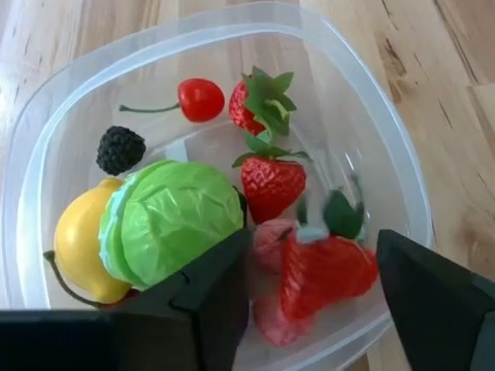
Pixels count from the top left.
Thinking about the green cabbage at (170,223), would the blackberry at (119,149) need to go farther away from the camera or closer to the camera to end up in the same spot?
closer
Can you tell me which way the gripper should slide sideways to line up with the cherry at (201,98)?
left
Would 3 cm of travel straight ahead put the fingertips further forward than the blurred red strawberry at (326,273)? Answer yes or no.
yes
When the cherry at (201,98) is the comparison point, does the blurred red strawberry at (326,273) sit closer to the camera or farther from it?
closer
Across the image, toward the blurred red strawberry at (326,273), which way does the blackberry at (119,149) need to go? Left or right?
right
